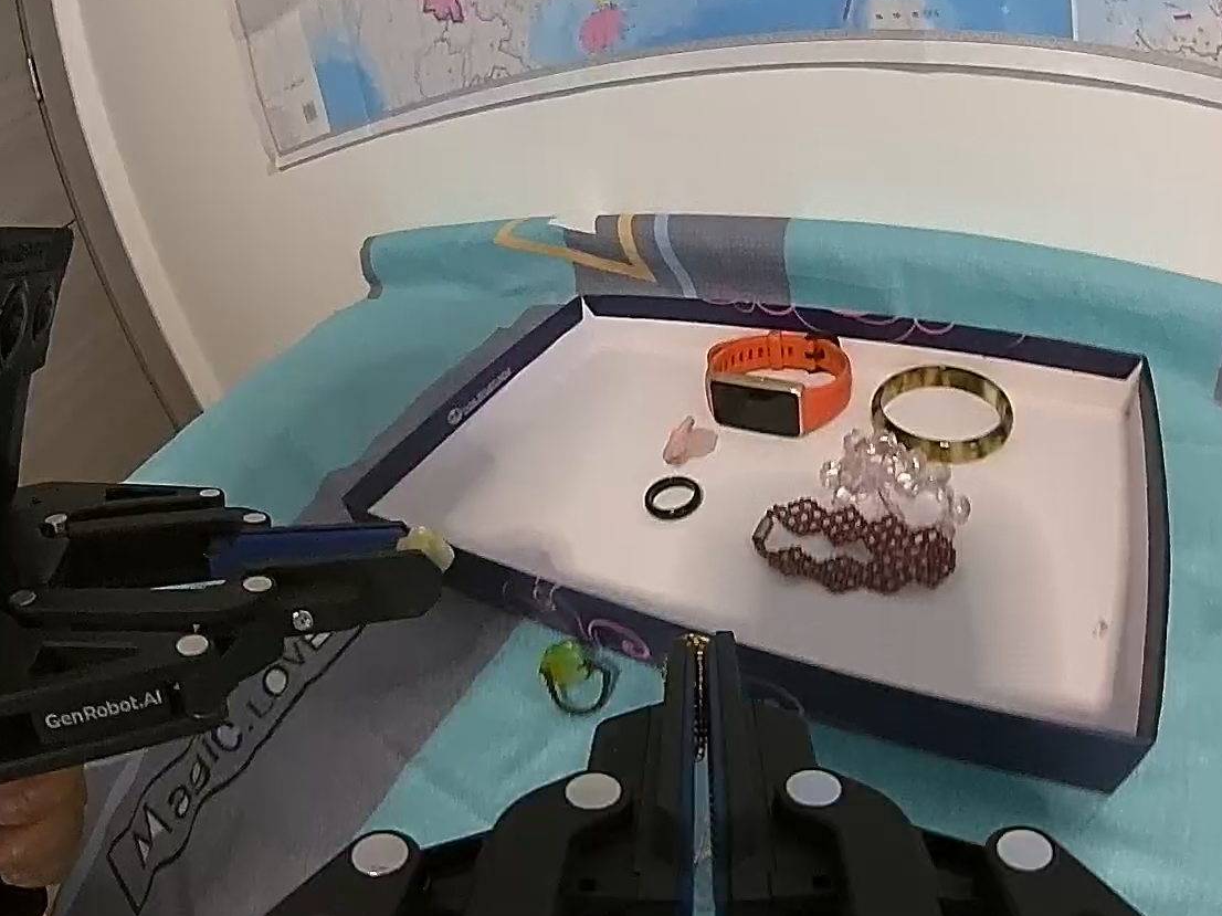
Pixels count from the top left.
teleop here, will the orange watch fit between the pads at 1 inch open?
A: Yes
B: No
B
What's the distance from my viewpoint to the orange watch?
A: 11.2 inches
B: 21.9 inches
A
